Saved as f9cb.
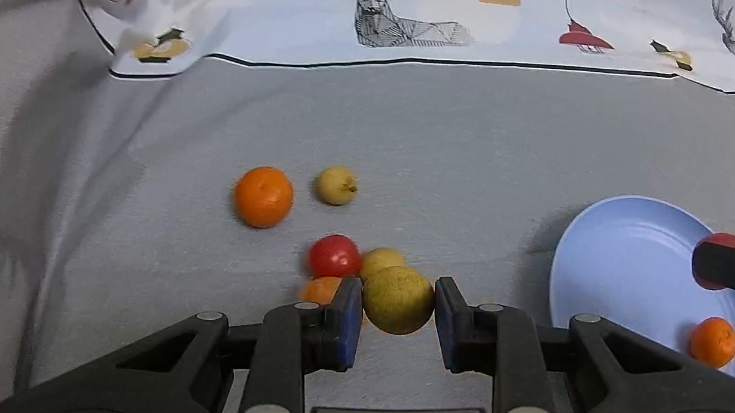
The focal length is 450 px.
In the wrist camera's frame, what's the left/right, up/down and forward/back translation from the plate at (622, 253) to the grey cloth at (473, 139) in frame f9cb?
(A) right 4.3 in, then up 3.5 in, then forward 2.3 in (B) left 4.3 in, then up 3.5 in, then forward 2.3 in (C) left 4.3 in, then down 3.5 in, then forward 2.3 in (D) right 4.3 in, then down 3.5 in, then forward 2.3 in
B
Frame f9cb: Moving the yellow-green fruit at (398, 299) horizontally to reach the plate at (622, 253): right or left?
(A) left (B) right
B
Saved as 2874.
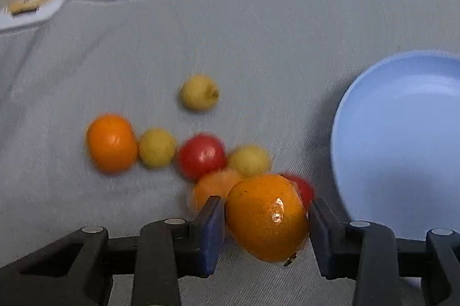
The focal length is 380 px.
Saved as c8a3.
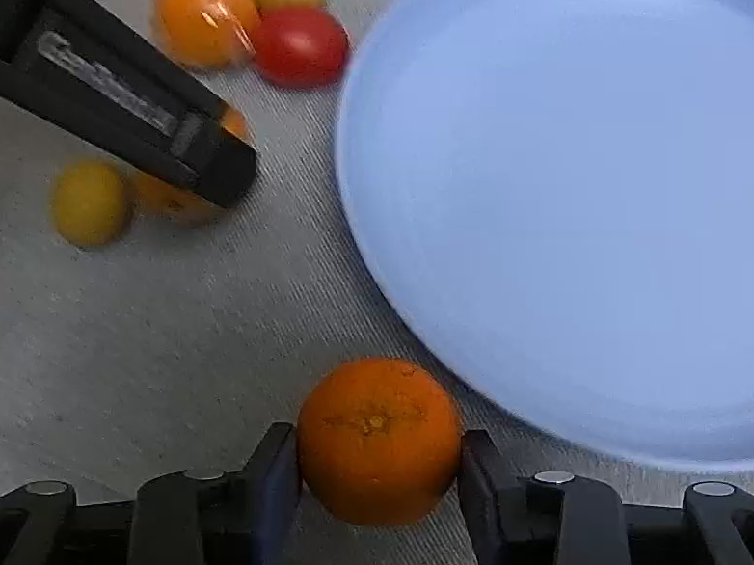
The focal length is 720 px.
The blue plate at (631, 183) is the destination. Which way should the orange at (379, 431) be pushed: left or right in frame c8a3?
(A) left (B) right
B
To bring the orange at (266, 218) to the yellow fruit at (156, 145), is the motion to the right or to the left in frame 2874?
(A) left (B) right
A
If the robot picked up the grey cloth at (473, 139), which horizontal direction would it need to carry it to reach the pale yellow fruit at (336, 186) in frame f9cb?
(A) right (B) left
B
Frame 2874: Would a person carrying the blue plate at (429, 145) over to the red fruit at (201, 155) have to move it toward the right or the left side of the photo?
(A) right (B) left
B
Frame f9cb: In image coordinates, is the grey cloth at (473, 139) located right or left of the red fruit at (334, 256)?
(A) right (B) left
A
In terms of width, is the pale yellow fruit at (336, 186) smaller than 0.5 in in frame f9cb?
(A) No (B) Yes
A
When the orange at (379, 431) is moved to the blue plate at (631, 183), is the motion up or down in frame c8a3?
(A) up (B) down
A
